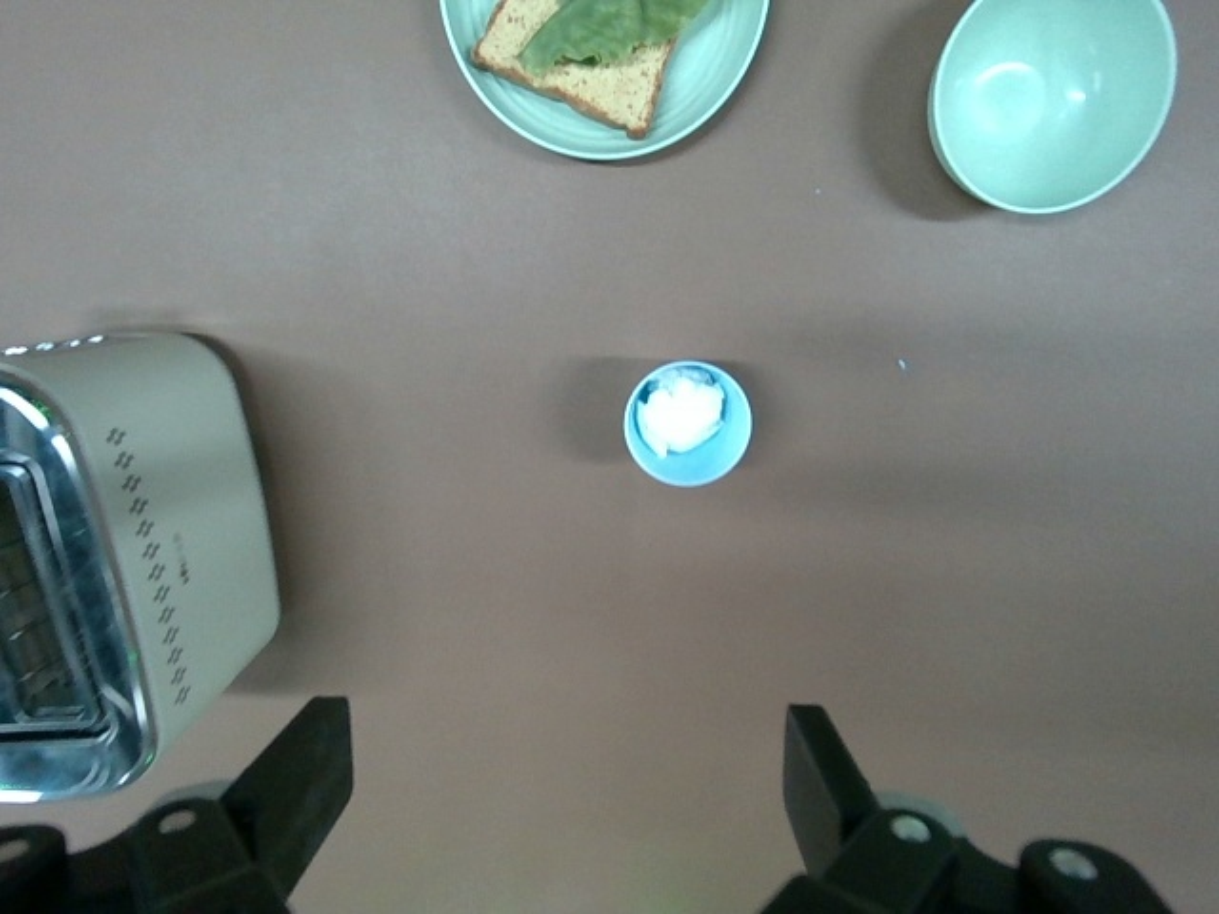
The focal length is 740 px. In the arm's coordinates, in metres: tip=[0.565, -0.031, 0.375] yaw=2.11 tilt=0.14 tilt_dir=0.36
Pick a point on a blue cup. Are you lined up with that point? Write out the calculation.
Blue cup: pixel (696, 467)
Where the gripper would land: (614, 430)
Gap right in the picture ~ 0.054 m
Gap up in the picture ~ -0.013 m
Picture right, in the arm's axes = (cos(yaw), sin(yaw)) = (cos(2.11), sin(2.11)) = (-0.513, 0.858)
Picture up, in the arm's axes = (-sin(yaw), cos(yaw)) = (-0.858, -0.513)
Move = gap right * picture right + gap up * picture up = 0.054 * (-0.513, 0.858) + (-0.013) * (-0.858, -0.513) = (-0.017, 0.053) m
New position = tip + move = (0.565, -0.031) + (-0.017, 0.053) = (0.548, 0.022) m
Distance to move = sqrt((-0.017)**2 + 0.053**2) = 0.056 m
Lined up (within 0.02 m)? 0.056 >= 0.02, so no
